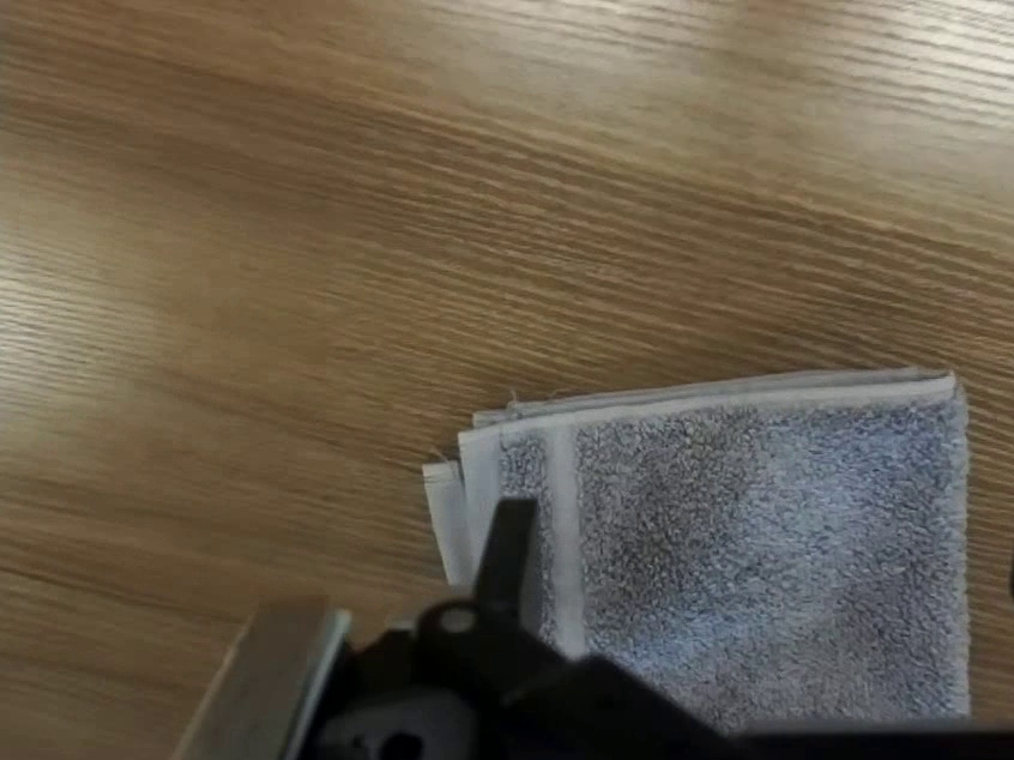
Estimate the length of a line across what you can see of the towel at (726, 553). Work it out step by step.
Real size ≈ 18.8 cm
Edge pixels: (445, 569), (965, 540)
Size in the image = sqrt((965 - 445)^2 + (569 - 540)^2) = 521 px
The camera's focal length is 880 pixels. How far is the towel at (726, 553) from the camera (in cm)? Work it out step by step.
Distance = focal length * real size / size in the image = 880 * 18.8 / 521 = 31.8 cm
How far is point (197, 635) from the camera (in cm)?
34.9
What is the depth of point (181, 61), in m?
0.306
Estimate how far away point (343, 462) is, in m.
0.330
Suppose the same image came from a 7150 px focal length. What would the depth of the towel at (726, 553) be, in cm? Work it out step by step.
Distance = focal length * real size / size in the image = 7150 * 18.8 / 521 = 258.0 cm
